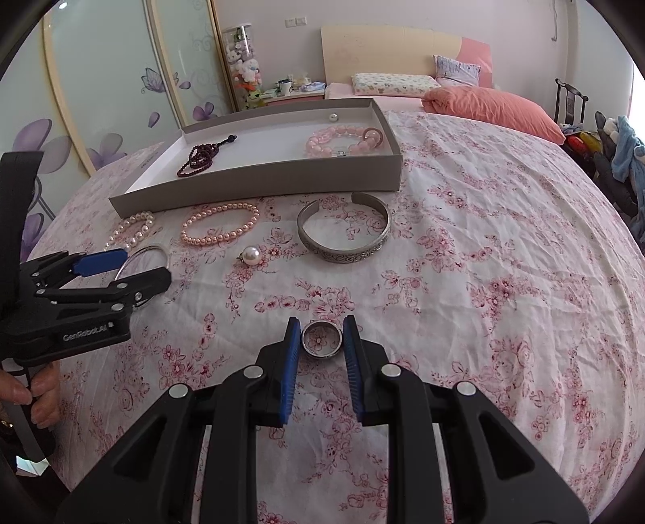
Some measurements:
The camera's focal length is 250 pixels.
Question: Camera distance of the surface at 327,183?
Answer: around 19.6 cm

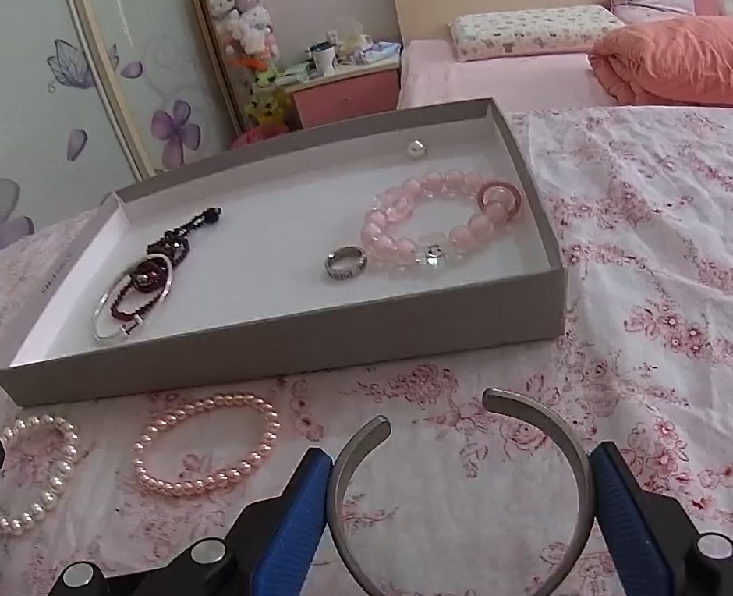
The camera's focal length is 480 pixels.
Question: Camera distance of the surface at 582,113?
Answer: around 34.2 cm

